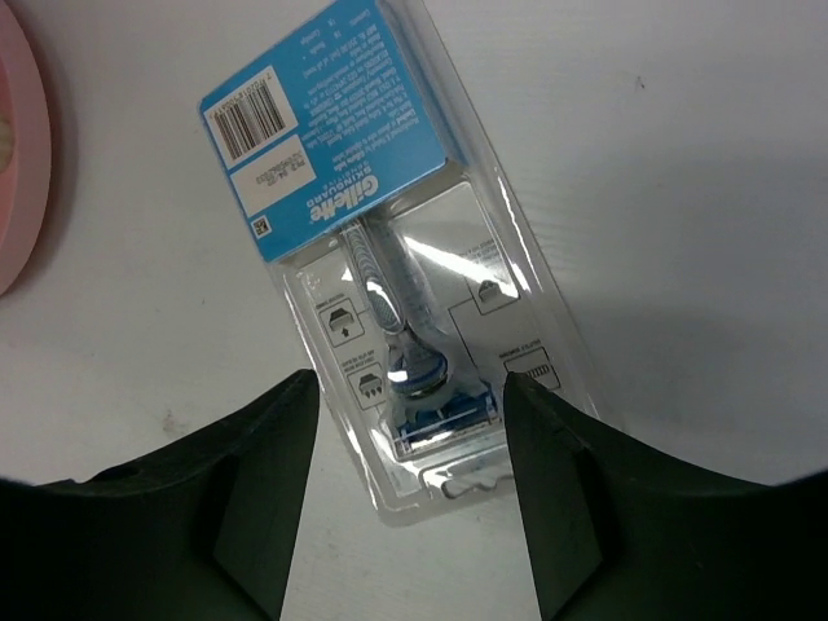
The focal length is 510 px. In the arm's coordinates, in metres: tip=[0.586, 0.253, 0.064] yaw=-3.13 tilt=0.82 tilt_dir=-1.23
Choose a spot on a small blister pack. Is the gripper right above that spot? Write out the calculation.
Small blister pack: pixel (392, 233)
Going straight down, the gripper lands at: (436, 350)
Gap right in the picture: about -0.022 m
Gap up in the picture: about 0.042 m
Picture right, in the arm's axes = (cos(yaw), sin(yaw)) = (cos(-3.13), sin(-3.13)) = (-1.000, -0.012)
Picture up, in the arm's axes = (-sin(yaw), cos(yaw)) = (0.012, -1.000)
Move = gap right * picture right + gap up * picture up = -0.022 * (-1.000, -0.012) + 0.042 * (0.012, -1.000) = (0.023, -0.042) m
Target = tip + move = (0.586, 0.253) + (0.023, -0.042) = (0.609, 0.211) m
Length of the move = sqrt(0.023^2 + (-0.042)^2) = 0.048 m
Lined up (within 0.02 m)? 0.048 >= 0.02, so no
